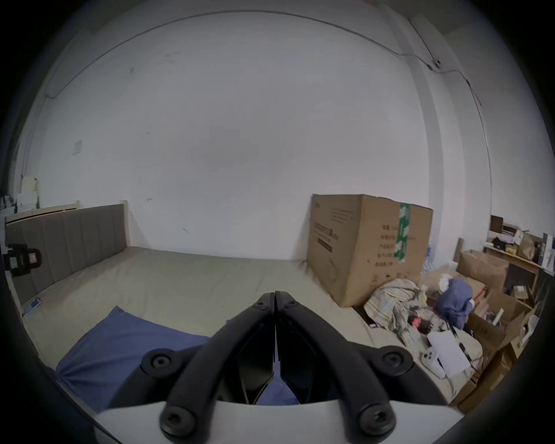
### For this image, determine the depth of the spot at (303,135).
112.0 cm.

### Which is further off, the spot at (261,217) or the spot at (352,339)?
The spot at (261,217).

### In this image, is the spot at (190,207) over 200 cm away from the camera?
No.

